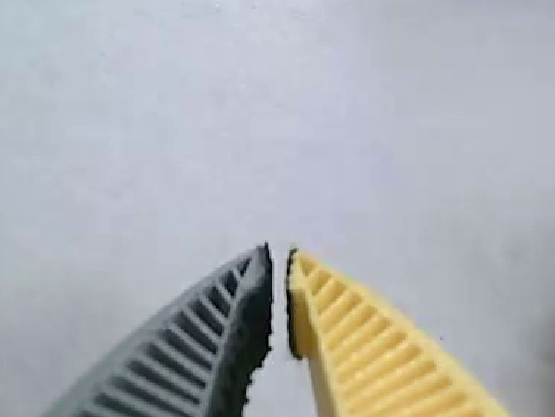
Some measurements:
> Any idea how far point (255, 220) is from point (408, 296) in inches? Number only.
2.7
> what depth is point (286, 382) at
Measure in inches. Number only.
8.9
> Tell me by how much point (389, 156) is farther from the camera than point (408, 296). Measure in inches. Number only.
1.7
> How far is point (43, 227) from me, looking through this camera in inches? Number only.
10.6
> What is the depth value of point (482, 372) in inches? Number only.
8.9
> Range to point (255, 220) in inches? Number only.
10.6
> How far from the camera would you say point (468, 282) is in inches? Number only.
9.8
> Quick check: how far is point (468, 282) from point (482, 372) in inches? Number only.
1.4
